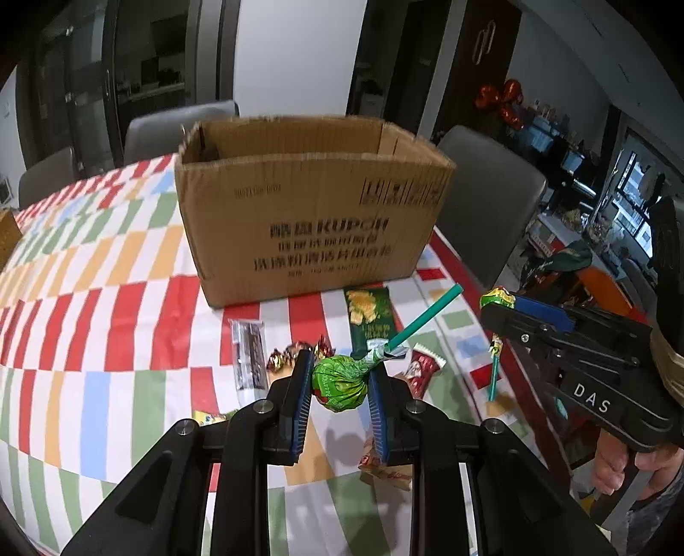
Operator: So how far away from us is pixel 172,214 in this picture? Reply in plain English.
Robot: Looking through the camera, pixel 172,214 is about 33.7 cm away.
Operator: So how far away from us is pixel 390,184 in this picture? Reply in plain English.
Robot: Looking through the camera, pixel 390,184 is about 19.2 cm away.
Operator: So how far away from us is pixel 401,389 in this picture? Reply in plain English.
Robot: Looking through the camera, pixel 401,389 is about 8.9 cm away.
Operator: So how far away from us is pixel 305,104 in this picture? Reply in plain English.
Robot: Looking through the camera, pixel 305,104 is about 109.3 cm away.
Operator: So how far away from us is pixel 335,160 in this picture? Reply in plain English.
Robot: Looking through the camera, pixel 335,160 is about 16.4 cm away.
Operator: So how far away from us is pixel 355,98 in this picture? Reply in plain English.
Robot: Looking through the camera, pixel 355,98 is about 284.0 cm away.
